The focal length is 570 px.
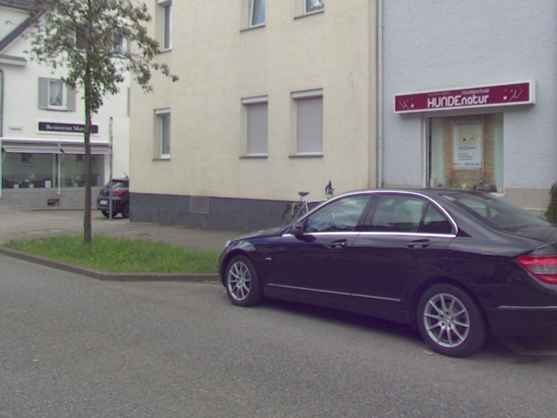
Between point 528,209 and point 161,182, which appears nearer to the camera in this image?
point 528,209

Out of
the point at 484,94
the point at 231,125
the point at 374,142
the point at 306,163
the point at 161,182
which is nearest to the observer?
the point at 484,94

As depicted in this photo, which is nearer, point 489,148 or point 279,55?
point 489,148

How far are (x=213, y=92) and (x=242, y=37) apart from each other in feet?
5.24

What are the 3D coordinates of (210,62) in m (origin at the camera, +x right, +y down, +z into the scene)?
(-1.67, -3.51, 13.87)

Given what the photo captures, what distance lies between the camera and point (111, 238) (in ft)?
37.4

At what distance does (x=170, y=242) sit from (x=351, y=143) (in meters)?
3.87

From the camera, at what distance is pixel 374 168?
1073 cm

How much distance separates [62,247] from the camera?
10.5 metres

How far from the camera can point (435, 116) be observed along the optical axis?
33.4 feet

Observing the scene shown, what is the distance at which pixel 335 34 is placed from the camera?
10990 mm

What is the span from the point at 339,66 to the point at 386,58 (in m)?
0.97

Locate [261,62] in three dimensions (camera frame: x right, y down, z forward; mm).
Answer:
(-372, -3209, 12545)

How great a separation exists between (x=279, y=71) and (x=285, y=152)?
1.73 meters

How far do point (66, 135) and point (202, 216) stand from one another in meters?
15.4

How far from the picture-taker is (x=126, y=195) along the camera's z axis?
19000 millimetres

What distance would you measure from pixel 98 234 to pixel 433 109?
741 cm

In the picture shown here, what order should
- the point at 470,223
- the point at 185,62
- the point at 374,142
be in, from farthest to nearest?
the point at 185,62, the point at 374,142, the point at 470,223

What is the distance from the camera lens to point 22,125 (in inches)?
1009

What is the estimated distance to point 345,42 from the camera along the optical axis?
10840 mm

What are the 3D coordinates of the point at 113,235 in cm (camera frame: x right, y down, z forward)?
(-346, 51, 1228)

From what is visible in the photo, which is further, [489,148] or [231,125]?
[231,125]

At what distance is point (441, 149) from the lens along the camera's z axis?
10.1 m
